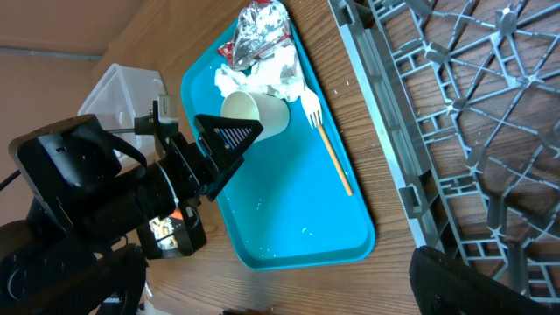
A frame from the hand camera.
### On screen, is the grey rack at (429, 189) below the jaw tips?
No.

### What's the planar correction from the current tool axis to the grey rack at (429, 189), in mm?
Right by 159 millimeters / down by 85 millimeters.

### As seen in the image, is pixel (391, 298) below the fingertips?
Yes.

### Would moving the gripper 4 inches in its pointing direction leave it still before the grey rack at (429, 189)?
Yes.

